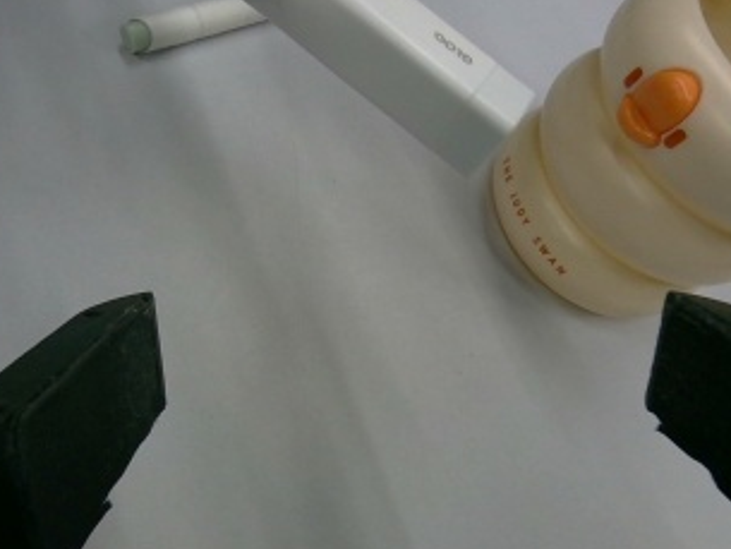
distance between pixel (343,461) and the cream duck-faced cup at (677,157): 13.3 centimeters.
the cream duck-faced cup at (677,157) or the thin white stick at (190,25) nearer camera: The cream duck-faced cup.
pixel (509,231) → the thin white stick at (190,25) length: 15.0 centimeters.
